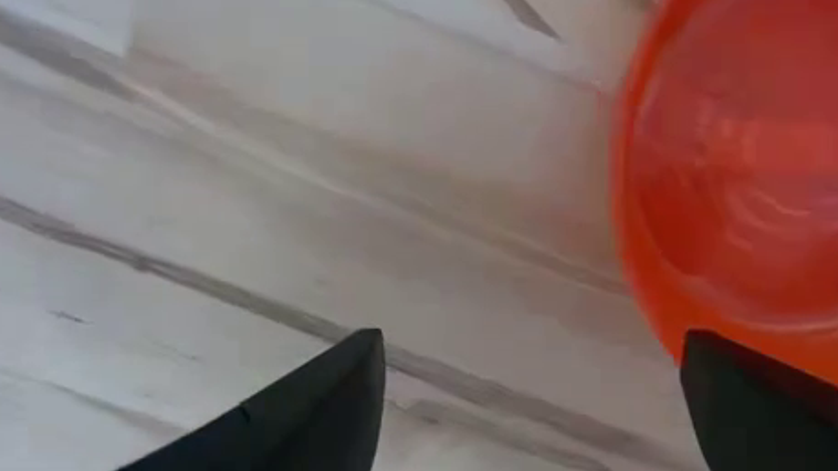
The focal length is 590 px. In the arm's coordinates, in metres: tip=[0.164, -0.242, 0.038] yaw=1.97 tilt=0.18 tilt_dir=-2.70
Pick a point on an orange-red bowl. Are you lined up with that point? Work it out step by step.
Orange-red bowl: pixel (813, 170)
Spot straight below the gripper: (524, 300)
Gap right in the image ≈ 0.070 m
Gap up in the image ≈ 0.034 m
Image right, in the arm's axes = (cos(yaw), sin(yaw)) = (cos(1.97), sin(1.97)) = (-0.389, 0.921)
Image up, in the arm's axes = (-sin(yaw), cos(yaw)) = (-0.921, -0.389)
Move = gap right × image right + gap up × image up = 0.070 × (-0.389, 0.921) + 0.034 × (-0.921, -0.389) = (-0.059, 0.051) m
Target = tip + move = (0.164, -0.242) + (-0.059, 0.051) = (0.105, -0.191) m
Length of the move = √((-0.059)² + 0.051²) = 0.078 m
Lined up (within 0.02 m)? 0.078 ≥ 0.02, so no
